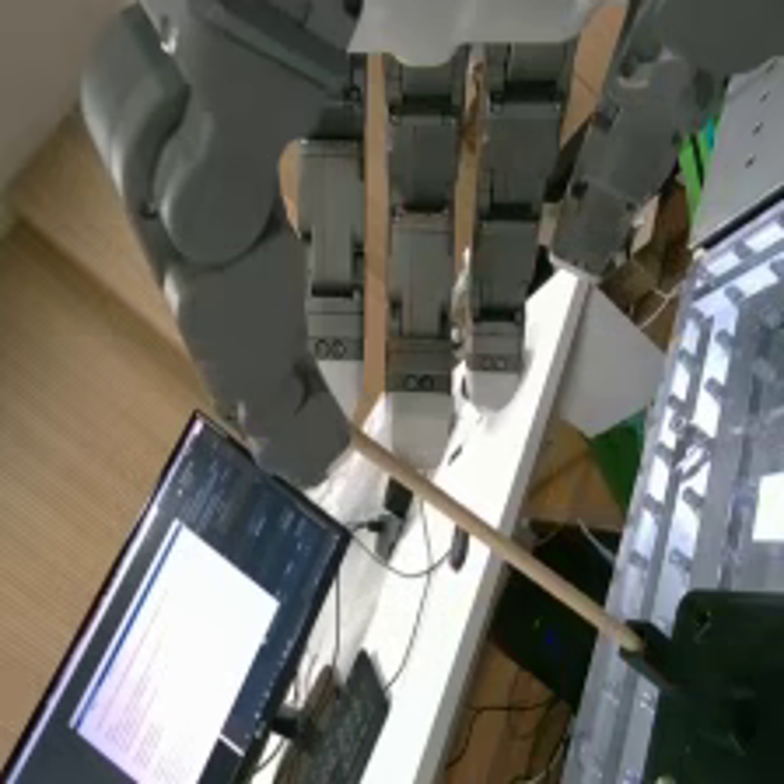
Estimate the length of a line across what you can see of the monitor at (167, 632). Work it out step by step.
Physical size ≈ 32.5 cm
Endpoints: (100, 597), (285, 696)
Size in the image = √((285 − 100)² + (696 − 597)²) = 210 px
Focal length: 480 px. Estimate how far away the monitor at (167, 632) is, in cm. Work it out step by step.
Depth = focal length × physical size / size in the image = 480 × 32.5 / 210 = 74.3 cm
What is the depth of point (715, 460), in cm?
23.4
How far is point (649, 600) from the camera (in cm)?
23.4
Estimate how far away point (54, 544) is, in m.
2.205
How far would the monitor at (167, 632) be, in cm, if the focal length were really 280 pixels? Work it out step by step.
Depth = focal length × physical size / size in the image = 280 × 32.5 / 210 = 43.3 cm
